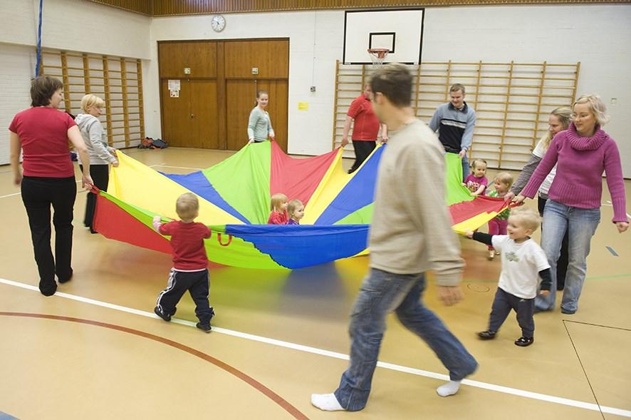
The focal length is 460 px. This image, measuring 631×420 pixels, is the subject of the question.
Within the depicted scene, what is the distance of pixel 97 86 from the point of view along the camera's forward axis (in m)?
10.0

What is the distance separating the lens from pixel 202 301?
2531mm

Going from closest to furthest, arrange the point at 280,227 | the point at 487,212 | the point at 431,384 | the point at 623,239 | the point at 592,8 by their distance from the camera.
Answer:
1. the point at 431,384
2. the point at 280,227
3. the point at 487,212
4. the point at 623,239
5. the point at 592,8

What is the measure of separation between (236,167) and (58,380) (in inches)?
105

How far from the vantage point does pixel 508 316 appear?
2.86 meters

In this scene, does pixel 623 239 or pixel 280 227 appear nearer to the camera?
pixel 280 227

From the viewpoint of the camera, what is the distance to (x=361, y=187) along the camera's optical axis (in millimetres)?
4039

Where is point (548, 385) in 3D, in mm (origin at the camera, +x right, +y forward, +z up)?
(1087, 2143, -816)

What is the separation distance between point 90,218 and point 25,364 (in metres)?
2.35

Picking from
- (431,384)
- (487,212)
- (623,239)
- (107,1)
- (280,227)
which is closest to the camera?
(431,384)

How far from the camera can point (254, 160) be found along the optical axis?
14.8 feet

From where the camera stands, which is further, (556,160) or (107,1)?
(107,1)

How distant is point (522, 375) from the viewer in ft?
7.28

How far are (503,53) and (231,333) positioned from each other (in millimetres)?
8180

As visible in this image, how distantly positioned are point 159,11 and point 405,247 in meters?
11.1

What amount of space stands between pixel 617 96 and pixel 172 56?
9.43m

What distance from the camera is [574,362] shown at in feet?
7.70

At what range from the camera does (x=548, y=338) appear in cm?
259

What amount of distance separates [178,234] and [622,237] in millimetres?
4502

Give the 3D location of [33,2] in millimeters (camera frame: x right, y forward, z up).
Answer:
(-4986, 8141, 3669)

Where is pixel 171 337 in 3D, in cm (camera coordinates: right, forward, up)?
(-78, 247, -69)

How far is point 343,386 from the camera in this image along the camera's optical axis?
190 cm

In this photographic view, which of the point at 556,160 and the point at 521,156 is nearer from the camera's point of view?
the point at 556,160
